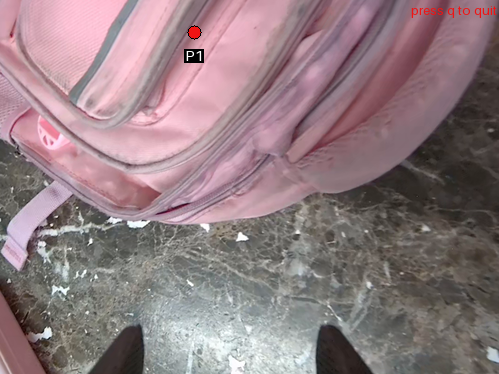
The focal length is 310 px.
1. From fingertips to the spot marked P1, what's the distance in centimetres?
approx. 12.8 cm
